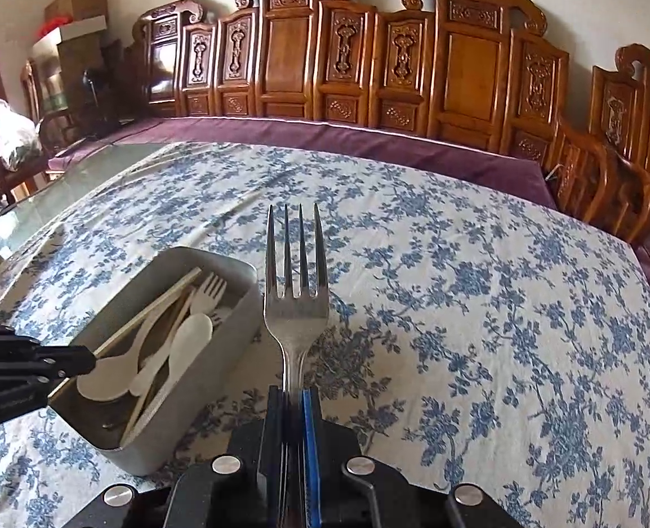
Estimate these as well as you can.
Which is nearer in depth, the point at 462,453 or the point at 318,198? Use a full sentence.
Of the point at 462,453 and the point at 318,198, the lower depth value goes to the point at 462,453.
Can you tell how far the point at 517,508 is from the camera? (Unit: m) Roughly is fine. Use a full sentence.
The point at 517,508 appears at a camera distance of 0.19 metres.
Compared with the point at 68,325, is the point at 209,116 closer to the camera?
No.
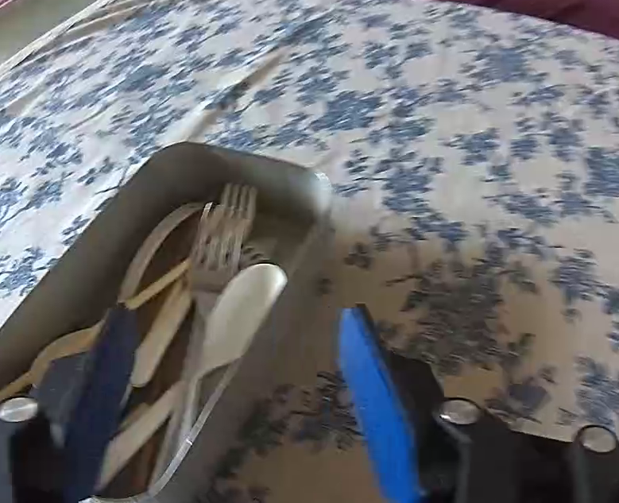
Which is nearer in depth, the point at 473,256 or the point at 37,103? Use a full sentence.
Of the point at 473,256 and the point at 37,103, the lower depth value goes to the point at 473,256.
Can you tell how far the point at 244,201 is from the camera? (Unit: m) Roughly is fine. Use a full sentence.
The point at 244,201 appears at a camera distance of 0.31 metres.
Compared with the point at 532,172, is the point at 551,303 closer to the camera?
Yes.
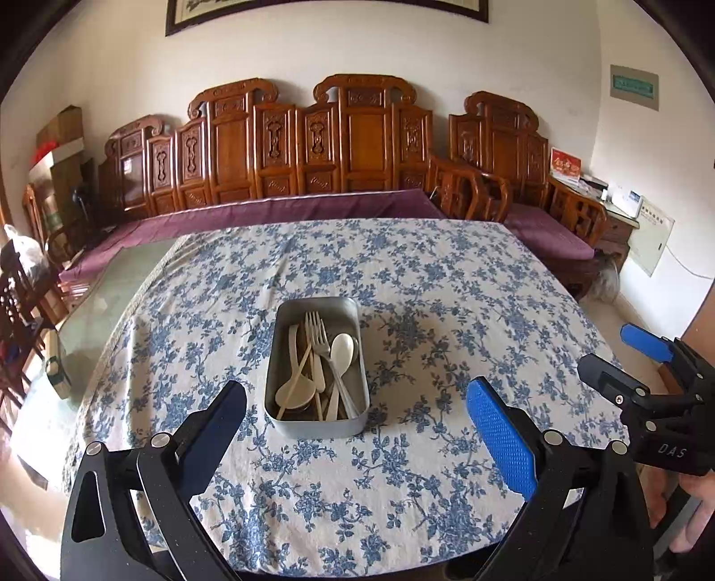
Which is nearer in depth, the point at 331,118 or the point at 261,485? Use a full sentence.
Of the point at 331,118 and the point at 261,485, the lower depth value goes to the point at 261,485.
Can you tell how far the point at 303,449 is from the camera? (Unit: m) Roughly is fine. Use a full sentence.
The point at 303,449 appears at a camera distance of 0.30 metres.
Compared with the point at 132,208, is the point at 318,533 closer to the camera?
Yes.
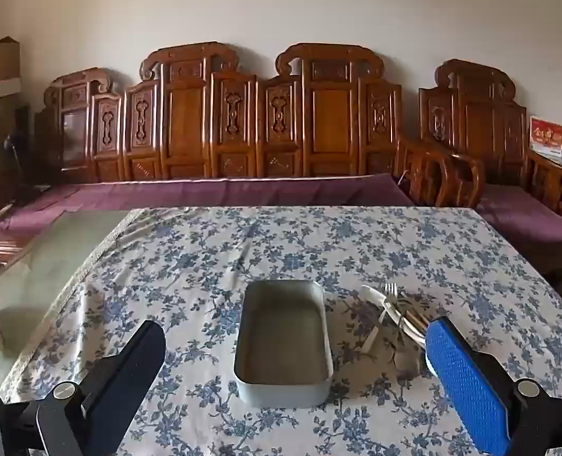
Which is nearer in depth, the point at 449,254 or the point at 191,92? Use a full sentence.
Of the point at 449,254 and the point at 191,92, the lower depth value goes to the point at 449,254.
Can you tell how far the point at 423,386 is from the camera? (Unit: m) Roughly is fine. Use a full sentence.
The point at 423,386 appears at a camera distance of 0.38 metres.
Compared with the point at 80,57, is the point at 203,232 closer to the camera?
Yes.
